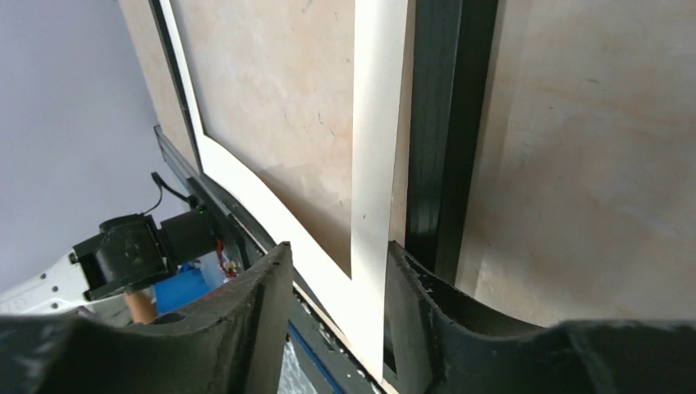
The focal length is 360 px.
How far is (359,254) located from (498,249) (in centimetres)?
6.8

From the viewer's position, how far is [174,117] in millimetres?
486

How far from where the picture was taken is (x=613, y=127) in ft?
0.260

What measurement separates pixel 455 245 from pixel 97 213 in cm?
74.2

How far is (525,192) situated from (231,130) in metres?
0.259

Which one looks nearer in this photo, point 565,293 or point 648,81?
point 648,81

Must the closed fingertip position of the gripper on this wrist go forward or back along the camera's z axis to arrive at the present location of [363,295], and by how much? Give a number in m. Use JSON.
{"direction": "forward", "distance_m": 0.033}

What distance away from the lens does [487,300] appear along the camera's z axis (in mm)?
131

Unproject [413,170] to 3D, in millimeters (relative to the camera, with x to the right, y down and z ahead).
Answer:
(22, -10, 122)

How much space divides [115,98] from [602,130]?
0.709 meters

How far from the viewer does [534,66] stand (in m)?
0.088

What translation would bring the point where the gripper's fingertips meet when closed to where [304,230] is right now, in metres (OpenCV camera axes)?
(-0.024, -0.001, 0.072)

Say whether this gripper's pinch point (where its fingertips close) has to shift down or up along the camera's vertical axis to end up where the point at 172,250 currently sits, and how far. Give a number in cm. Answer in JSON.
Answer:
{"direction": "down", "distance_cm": 4.3}

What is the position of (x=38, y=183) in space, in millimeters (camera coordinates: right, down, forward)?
(-518, -27, 585)

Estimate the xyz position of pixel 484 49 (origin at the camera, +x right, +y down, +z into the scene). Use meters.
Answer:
(0.037, -0.040, 0.095)

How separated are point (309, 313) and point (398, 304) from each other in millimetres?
206

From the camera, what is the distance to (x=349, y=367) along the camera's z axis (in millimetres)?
278

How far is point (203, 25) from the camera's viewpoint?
26.4cm

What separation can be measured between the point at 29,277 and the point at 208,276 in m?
0.312

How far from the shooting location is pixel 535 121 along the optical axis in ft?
0.305

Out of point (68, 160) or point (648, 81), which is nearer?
point (648, 81)

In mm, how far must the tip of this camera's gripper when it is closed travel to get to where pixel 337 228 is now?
59

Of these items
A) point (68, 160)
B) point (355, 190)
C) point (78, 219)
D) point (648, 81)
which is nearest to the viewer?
point (648, 81)

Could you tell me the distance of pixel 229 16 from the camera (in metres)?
0.223

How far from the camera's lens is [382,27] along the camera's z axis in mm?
113

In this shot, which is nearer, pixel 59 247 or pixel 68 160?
pixel 68 160

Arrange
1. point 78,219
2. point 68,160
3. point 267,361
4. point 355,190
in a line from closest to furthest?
point 267,361 < point 355,190 < point 68,160 < point 78,219
